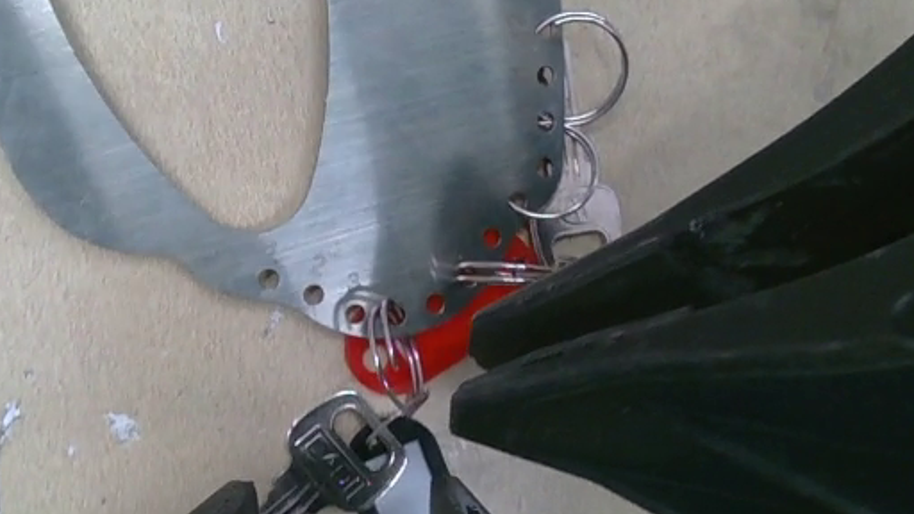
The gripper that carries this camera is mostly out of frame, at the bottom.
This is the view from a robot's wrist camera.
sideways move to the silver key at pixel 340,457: 0.002 meters left
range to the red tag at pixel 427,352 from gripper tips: 0.038 meters
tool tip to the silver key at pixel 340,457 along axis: 0.015 meters
